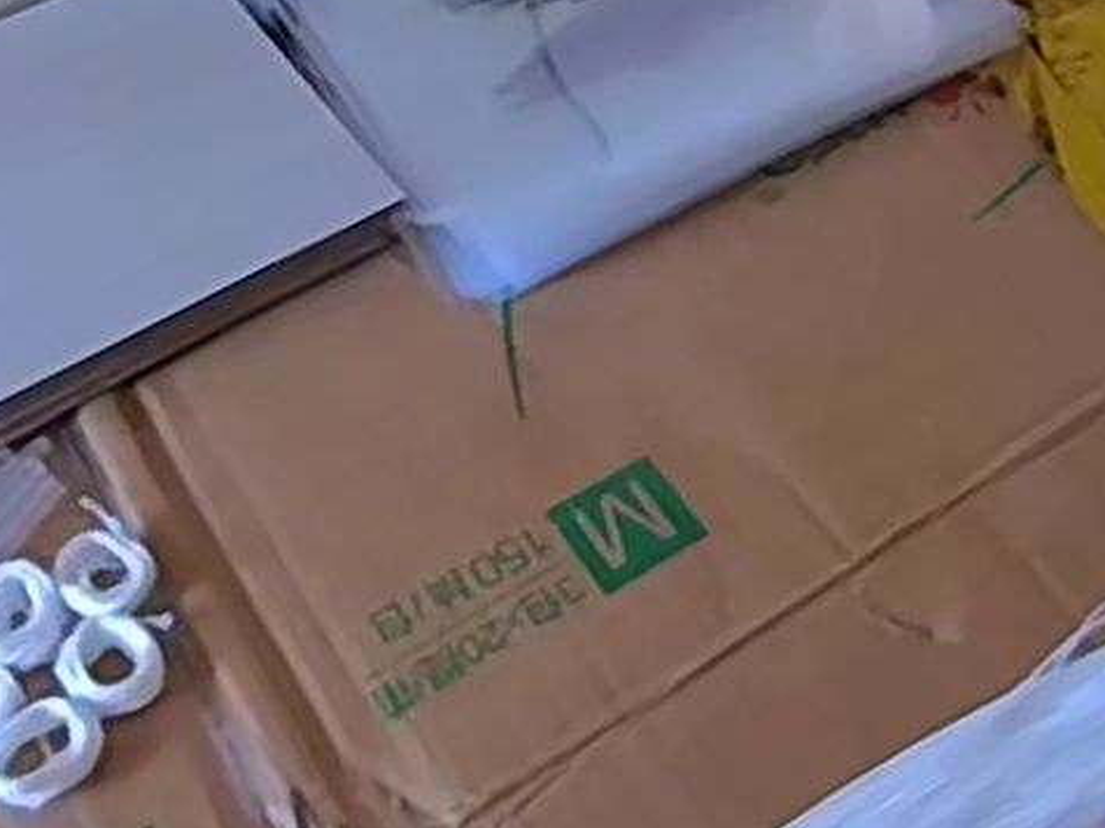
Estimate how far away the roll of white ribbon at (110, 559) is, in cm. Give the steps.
Endpoints: (92, 502), (92, 617)
Physical span ≈ 3.1 cm
Span in the image = 617 - 502 = 115 px
Focal length ≈ 1690 px
Distance = focal length * physical span / span in the image = 1690 * 3.1 / 115 = 45.6 cm
